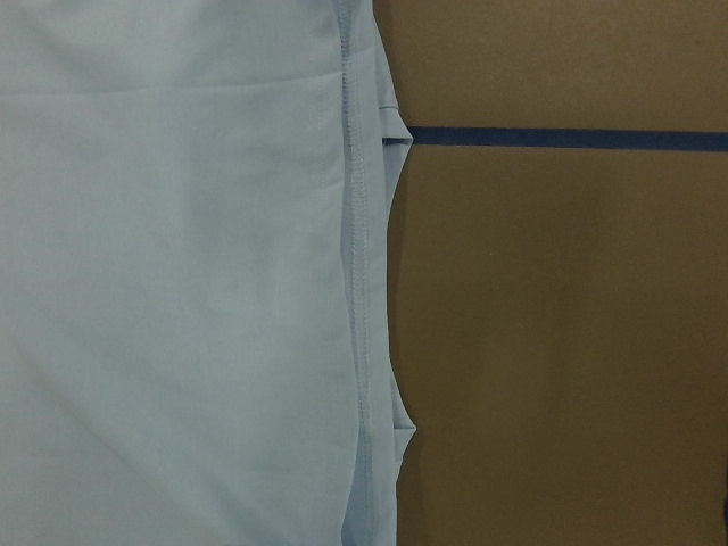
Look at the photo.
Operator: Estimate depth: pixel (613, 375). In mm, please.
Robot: 277 millimetres
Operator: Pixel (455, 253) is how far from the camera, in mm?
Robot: 288 millimetres
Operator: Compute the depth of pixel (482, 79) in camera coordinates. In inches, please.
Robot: 11.3 inches
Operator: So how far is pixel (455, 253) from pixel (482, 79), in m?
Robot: 0.096 metres
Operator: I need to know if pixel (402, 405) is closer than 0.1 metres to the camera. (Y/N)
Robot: N
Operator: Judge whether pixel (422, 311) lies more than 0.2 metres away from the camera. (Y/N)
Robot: Y
